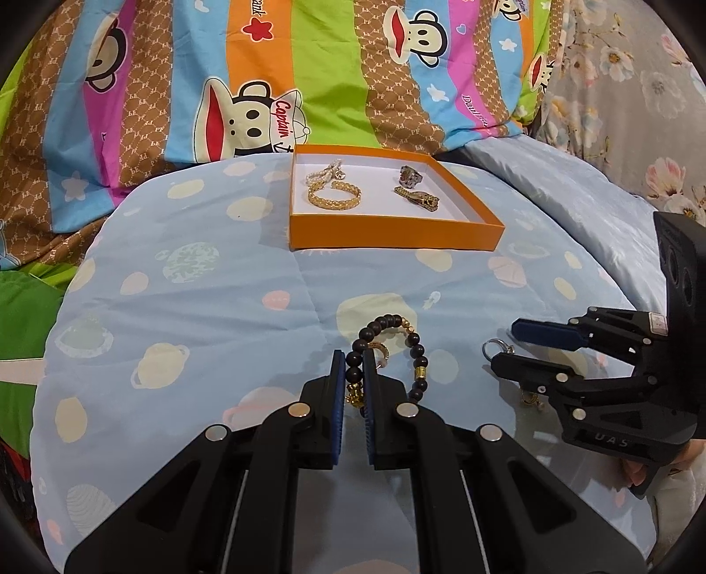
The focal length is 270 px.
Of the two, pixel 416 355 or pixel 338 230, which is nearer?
pixel 416 355

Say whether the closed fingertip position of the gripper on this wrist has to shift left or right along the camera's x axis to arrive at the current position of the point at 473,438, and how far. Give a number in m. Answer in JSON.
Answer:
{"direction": "right", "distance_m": 0.034}

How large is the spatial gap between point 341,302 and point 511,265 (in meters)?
0.185

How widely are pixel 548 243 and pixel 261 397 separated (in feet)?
1.241

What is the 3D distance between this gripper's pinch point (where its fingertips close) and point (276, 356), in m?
0.051

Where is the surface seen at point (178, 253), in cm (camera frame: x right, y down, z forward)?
(-15.2, -2.9, 20.1)

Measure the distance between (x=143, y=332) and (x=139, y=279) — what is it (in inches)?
2.34

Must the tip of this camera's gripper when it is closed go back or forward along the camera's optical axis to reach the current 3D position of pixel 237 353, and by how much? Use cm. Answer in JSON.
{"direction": "forward", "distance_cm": 1.9}

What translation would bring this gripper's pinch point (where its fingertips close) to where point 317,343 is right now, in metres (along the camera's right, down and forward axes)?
(-0.021, 0.000, 0.032)

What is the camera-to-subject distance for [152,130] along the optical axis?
1.077 feet

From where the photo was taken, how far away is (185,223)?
23.2cm

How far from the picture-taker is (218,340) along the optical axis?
6.04 inches

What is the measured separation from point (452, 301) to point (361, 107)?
0.470 meters

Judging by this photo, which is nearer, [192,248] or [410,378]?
[410,378]

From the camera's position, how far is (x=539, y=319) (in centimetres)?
19.7

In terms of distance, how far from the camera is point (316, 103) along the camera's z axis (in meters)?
0.431

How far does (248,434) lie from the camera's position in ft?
0.227

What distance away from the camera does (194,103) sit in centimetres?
33.7

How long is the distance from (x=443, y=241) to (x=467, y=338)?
0.100m

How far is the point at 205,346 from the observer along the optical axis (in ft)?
0.488

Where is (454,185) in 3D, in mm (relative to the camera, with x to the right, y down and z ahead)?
(134, -133, 322)

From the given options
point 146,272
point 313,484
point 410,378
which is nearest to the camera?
point 313,484

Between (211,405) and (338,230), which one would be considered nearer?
(211,405)

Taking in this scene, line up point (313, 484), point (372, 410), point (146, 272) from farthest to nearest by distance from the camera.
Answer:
point (146, 272) → point (313, 484) → point (372, 410)

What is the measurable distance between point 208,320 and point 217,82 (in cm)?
41.8

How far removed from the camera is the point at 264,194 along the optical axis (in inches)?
11.13

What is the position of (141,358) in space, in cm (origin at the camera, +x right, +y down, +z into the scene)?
(-13.7, 4.7, 13.2)
